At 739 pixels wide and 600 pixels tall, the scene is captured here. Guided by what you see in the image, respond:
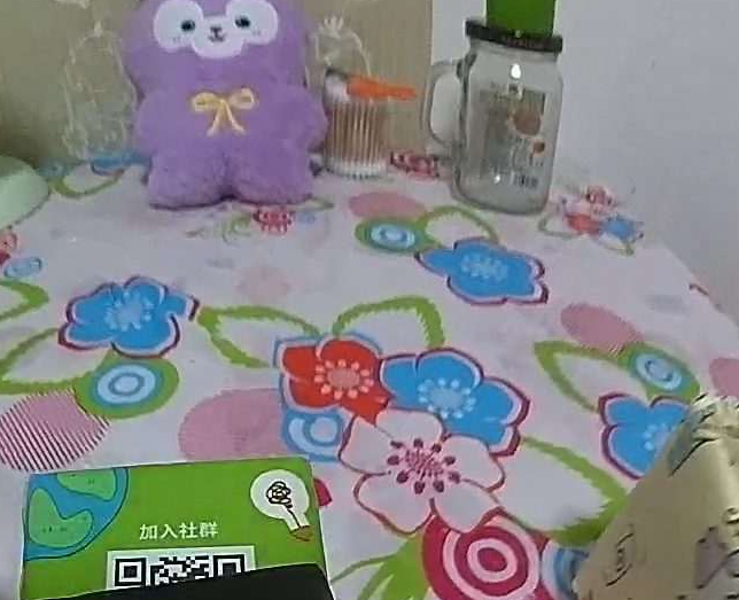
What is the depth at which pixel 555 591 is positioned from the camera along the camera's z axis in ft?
0.794

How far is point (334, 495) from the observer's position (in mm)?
272

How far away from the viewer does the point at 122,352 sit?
345mm

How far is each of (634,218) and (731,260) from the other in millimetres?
282

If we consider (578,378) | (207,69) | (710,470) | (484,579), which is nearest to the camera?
(710,470)

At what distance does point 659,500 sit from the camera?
18.1cm

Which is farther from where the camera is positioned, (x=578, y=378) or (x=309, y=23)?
(x=309, y=23)

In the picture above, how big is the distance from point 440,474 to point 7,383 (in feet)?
0.697

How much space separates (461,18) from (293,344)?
1.338 feet

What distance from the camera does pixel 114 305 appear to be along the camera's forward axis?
0.384 m

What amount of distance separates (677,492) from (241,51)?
43.5 cm

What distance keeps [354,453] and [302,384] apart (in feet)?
0.165

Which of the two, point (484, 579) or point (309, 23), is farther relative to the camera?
point (309, 23)

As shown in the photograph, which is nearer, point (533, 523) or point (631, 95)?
point (533, 523)

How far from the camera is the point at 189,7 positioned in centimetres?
50.6

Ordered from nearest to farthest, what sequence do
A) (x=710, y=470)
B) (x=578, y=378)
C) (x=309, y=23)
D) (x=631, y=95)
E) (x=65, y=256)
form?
(x=710, y=470) < (x=578, y=378) < (x=65, y=256) < (x=309, y=23) < (x=631, y=95)

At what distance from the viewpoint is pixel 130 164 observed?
1.957 ft

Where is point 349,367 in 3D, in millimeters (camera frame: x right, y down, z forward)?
(-10, 33, 350)

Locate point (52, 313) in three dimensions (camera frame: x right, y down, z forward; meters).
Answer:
(-0.178, 0.003, 0.374)

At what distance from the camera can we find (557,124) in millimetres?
529

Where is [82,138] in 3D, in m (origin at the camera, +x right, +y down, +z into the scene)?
(-0.254, -0.161, 0.613)

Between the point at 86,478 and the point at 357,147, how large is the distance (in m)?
0.493

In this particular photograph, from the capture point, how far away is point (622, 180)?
715mm
